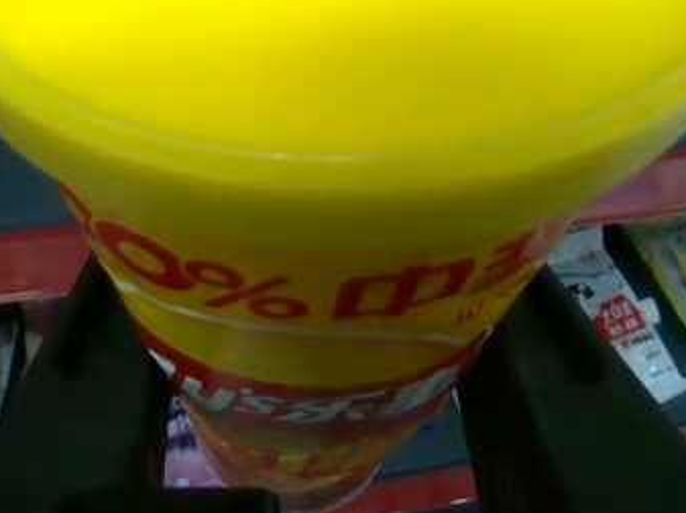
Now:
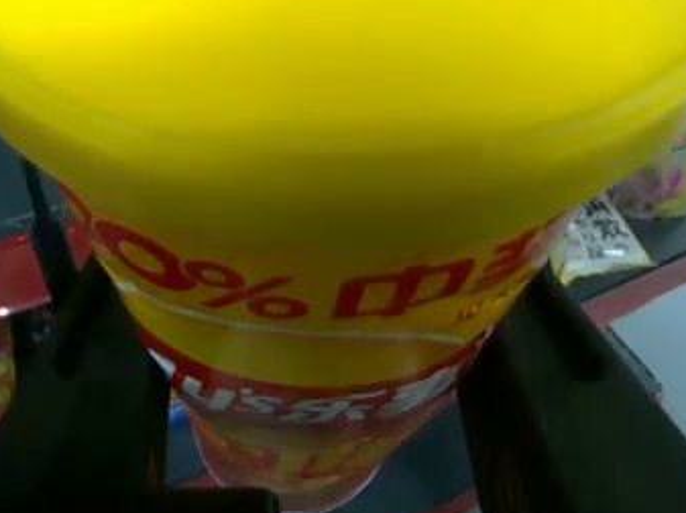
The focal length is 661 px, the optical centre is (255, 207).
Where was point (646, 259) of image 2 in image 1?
out of view
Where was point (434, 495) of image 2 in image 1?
out of view
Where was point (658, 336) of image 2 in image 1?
out of view
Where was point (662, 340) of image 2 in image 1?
out of view
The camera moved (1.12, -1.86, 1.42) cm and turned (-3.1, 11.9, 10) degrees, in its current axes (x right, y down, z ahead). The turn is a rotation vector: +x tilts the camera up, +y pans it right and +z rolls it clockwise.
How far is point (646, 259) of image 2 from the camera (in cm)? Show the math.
Match in image 1: out of view, so can't triangulate
Depth ~ 83.9 cm
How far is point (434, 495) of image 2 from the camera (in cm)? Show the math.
Match in image 1: out of view, so can't triangulate
Depth ~ 104.5 cm
